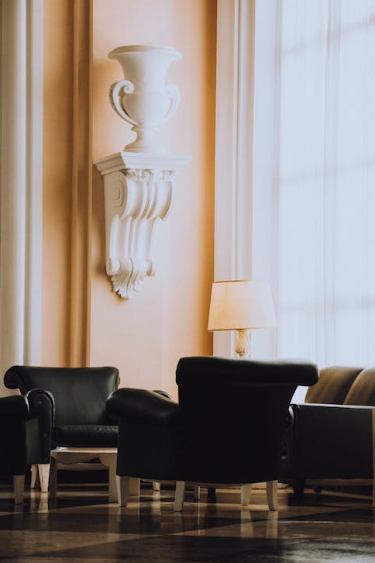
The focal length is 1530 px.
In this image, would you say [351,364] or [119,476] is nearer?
[119,476]

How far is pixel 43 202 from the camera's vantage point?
999 cm

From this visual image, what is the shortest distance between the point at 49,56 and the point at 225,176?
1.59 metres

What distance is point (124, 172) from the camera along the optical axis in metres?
9.75

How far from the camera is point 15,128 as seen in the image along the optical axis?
9951 mm

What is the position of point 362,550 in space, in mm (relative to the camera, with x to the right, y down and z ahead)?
(598, 915, 5221)

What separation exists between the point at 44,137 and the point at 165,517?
4.04m

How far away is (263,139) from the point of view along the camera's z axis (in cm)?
1070

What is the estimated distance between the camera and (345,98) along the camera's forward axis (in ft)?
32.0

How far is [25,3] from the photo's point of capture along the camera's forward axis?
1007cm

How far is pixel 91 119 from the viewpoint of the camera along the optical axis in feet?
32.9

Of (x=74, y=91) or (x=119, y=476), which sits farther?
(x=74, y=91)

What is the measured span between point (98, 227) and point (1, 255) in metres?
0.66

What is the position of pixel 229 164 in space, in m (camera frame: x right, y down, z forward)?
(0.30, -0.83, 10.85)

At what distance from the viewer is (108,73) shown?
10.2 m

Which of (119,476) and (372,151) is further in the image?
(372,151)

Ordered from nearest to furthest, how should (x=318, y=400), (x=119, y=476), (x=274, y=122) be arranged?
(x=119, y=476)
(x=318, y=400)
(x=274, y=122)

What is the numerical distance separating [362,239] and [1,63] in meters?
2.66

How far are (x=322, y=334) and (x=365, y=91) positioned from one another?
1569 millimetres

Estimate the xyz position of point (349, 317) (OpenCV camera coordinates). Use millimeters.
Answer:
(1015, 225, 9574)

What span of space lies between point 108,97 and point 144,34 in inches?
21.6

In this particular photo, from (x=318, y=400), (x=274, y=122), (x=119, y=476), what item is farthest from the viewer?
(x=274, y=122)

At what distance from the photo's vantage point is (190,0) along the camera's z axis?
11.0m
